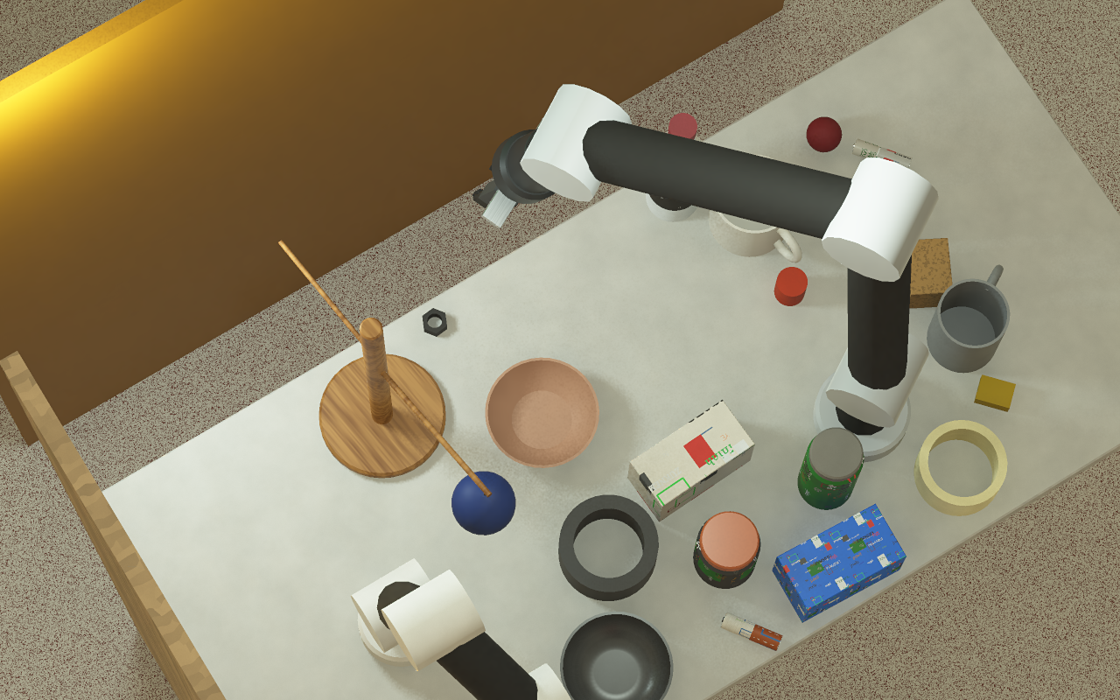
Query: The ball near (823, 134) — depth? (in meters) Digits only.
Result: 3.8
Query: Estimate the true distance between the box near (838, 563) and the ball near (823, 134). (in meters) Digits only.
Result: 0.5
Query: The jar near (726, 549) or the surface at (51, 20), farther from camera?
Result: surface at (51, 20)
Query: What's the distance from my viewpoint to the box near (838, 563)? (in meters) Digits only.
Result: 3.6
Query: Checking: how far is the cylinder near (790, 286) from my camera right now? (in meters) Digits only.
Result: 3.8
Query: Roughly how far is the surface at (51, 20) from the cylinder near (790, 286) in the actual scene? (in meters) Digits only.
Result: 1.3
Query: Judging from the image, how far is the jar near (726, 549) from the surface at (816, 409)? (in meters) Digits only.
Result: 0.2
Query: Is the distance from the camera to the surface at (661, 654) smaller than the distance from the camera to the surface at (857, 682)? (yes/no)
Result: yes
